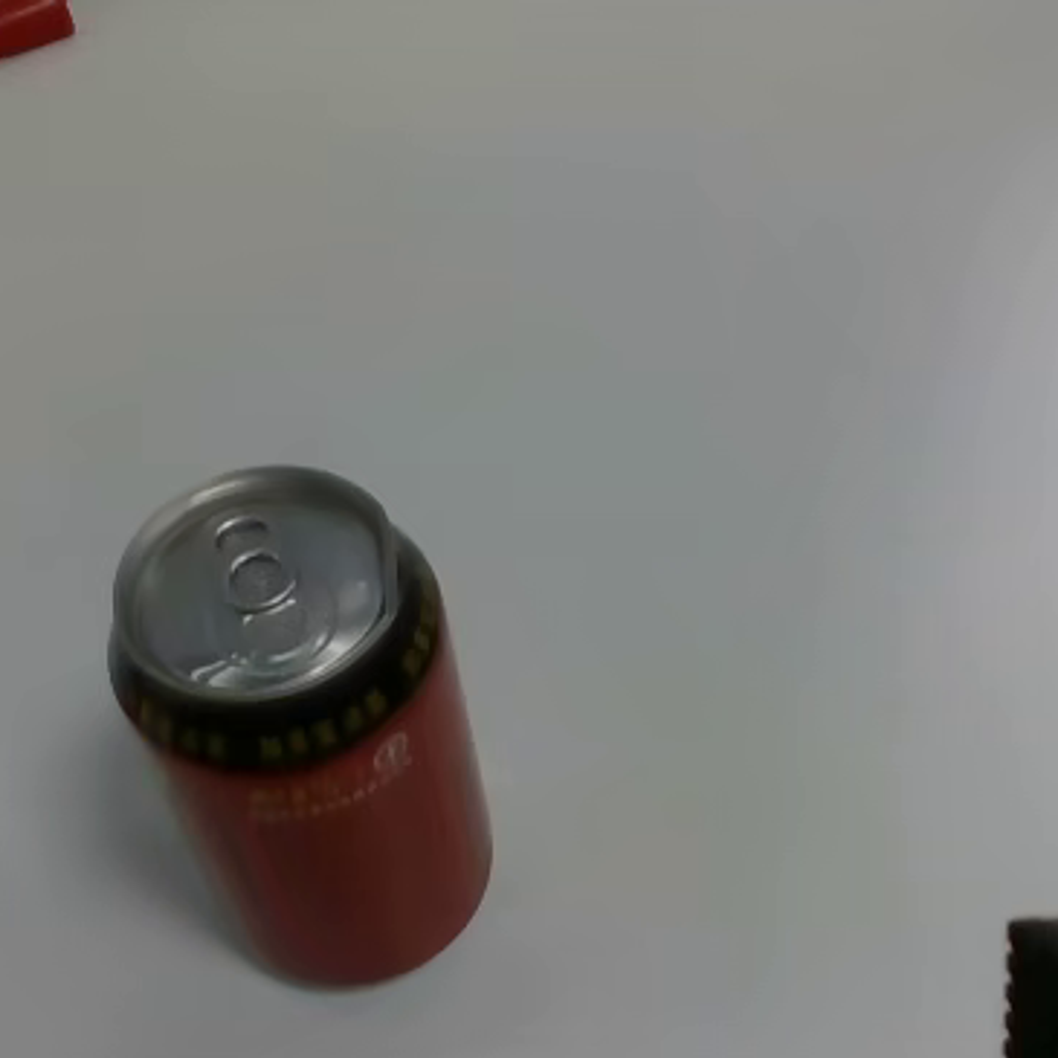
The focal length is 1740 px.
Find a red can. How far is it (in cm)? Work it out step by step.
Pixel: (276, 653)
Edges: (175, 796), (450, 652)
Span in pixels = sqrt((450 - 175)^2 + (796 - 652)^2) = 310 px
Actual span: about 5.2 cm
Distance from the camera = focal length * actual span / span in pixels = 1740 * 5.2 / 310 = 29.2 cm
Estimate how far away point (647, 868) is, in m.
0.366
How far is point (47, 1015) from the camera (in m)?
0.357
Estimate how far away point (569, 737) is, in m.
0.389
